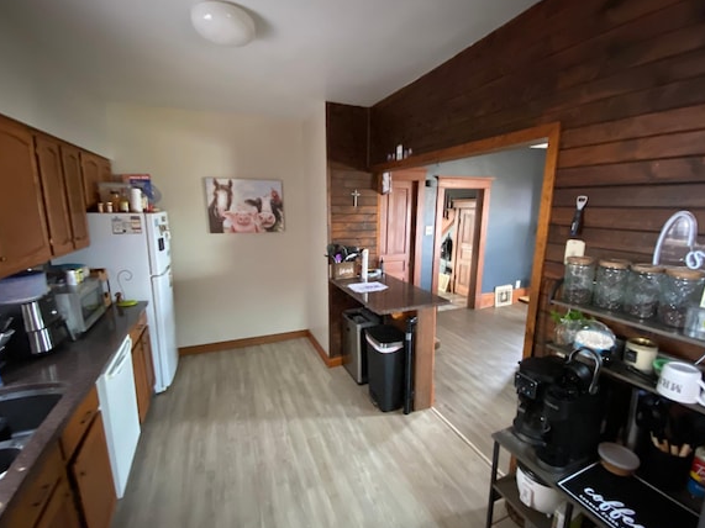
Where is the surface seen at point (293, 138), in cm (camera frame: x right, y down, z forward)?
(-68, -144, 371)

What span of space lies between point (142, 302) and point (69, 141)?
1.28m

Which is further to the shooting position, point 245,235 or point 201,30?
point 245,235

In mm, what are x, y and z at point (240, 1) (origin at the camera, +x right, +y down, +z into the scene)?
(-527, -1238, 1532)

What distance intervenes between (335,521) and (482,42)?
2.84 meters

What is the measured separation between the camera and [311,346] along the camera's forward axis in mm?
3935

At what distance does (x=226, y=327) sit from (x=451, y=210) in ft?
14.2

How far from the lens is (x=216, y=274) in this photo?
3.68 m

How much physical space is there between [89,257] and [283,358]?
79.3 inches

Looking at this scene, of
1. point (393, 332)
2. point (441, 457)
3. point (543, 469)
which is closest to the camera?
point (543, 469)

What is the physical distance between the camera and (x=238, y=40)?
1.71 m

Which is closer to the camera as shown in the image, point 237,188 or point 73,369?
point 73,369

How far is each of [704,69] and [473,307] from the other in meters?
4.58

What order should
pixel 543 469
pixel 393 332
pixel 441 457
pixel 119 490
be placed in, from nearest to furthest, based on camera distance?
pixel 543 469, pixel 119 490, pixel 441 457, pixel 393 332

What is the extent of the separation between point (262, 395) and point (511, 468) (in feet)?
6.90

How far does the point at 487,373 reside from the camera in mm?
3300

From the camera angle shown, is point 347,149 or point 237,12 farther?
point 347,149

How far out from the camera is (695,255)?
103 centimetres

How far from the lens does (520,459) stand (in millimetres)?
1270

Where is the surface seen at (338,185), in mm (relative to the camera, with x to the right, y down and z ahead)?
(-128, -772, 3158)

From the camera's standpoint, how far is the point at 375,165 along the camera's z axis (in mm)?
3165

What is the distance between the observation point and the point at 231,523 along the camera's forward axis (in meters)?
1.78

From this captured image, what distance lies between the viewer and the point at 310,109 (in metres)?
3.23
